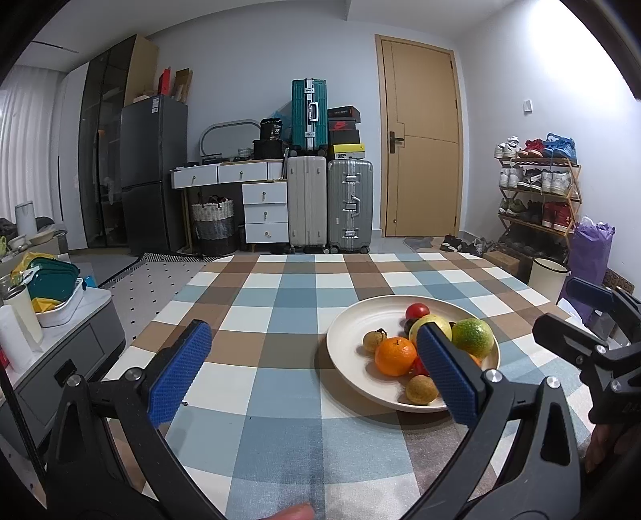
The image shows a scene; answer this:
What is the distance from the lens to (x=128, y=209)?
1.980 m

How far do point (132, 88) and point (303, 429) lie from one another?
325.9 centimetres

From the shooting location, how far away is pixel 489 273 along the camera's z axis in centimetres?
51.3

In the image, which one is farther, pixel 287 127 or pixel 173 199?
pixel 287 127

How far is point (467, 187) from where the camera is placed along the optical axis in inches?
101.62

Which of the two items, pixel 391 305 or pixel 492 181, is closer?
pixel 391 305

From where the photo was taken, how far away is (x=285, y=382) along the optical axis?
247 mm

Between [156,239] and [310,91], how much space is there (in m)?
2.003

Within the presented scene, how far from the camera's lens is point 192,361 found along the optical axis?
8.2 centimetres

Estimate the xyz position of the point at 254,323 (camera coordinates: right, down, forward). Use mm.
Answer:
(-91, 112, 361)

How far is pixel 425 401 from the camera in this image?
188 millimetres

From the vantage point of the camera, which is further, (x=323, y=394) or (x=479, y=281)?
(x=479, y=281)

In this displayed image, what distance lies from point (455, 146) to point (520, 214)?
4.663 ft

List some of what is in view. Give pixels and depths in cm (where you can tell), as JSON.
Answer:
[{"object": "cream plate", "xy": [344, 340], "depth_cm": 30.6}, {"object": "checked table", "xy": [280, 305], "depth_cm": 41.7}, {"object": "white tray", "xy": [60, 305]}, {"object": "shoe rack", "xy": [537, 191]}]

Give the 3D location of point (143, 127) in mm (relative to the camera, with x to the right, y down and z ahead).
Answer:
(-1637, -1183, 1730)

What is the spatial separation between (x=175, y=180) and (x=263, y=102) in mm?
1204

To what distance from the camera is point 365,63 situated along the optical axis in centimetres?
212.0

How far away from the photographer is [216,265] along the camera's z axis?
58.3 centimetres
